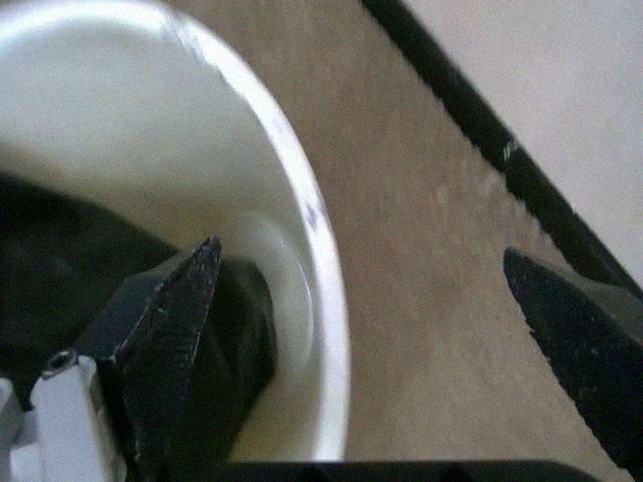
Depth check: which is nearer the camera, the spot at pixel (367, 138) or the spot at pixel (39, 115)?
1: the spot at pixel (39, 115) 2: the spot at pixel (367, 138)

1

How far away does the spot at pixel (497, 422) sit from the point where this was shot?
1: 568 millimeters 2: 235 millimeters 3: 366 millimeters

3

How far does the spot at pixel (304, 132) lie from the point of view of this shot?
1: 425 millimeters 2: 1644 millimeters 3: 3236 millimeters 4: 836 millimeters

1

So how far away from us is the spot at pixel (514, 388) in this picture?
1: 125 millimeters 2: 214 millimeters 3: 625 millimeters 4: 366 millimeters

4

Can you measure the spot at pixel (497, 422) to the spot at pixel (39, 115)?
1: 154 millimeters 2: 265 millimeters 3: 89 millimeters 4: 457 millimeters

4

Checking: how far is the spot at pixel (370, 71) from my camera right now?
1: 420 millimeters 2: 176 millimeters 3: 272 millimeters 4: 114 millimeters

1

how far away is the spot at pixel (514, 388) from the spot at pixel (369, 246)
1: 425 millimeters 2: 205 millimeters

2

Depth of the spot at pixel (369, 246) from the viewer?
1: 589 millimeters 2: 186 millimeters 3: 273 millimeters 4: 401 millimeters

4

